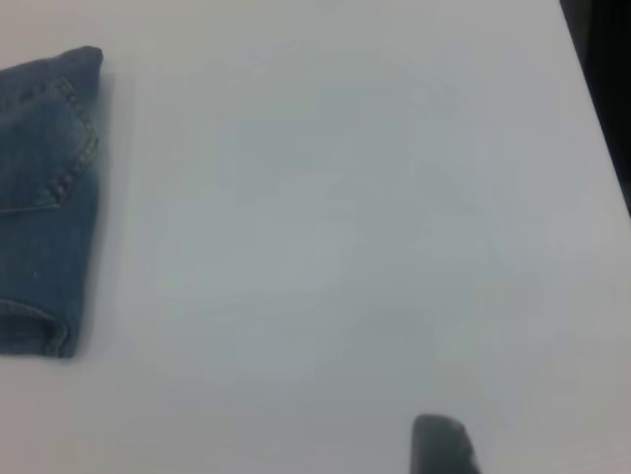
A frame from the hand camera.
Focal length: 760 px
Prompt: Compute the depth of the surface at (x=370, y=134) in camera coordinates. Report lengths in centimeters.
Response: 55.0 centimeters.

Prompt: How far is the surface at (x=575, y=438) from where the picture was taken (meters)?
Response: 0.411 meters.

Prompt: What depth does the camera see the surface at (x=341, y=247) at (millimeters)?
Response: 495 millimeters.

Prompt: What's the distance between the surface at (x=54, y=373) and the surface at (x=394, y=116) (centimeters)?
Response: 29.3 centimeters.

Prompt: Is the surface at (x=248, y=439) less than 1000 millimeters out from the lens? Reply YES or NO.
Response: YES.

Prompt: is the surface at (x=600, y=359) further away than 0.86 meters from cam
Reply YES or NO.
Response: NO.

